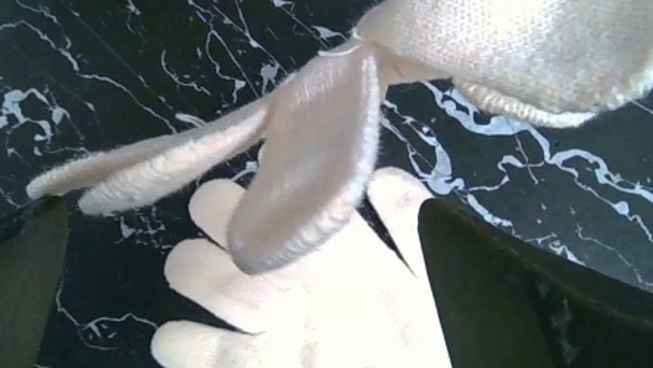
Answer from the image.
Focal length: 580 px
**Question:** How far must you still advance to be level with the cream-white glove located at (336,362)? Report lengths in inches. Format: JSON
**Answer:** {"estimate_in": 0.6}

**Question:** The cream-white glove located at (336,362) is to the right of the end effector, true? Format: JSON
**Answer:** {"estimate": true}

